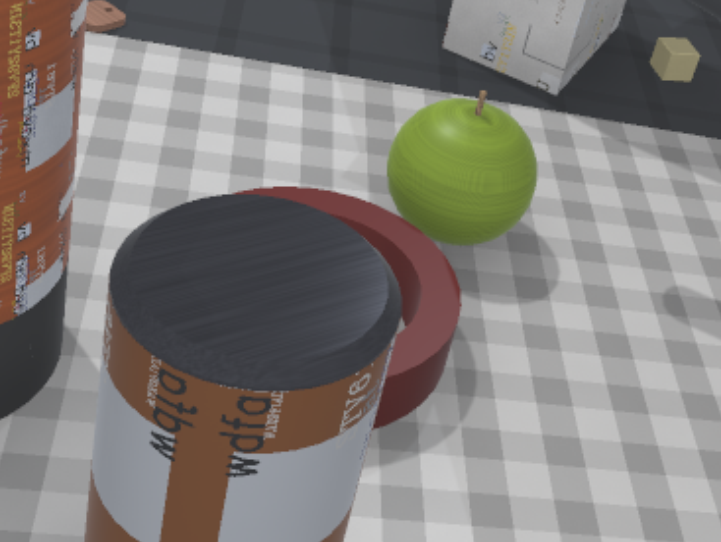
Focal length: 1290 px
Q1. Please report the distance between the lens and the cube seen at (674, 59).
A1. 25.9 inches.

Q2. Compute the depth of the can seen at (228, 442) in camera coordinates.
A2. 11.2 inches.

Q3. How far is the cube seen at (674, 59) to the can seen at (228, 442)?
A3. 17.5 inches.

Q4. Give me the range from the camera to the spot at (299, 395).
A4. 10.9 inches.

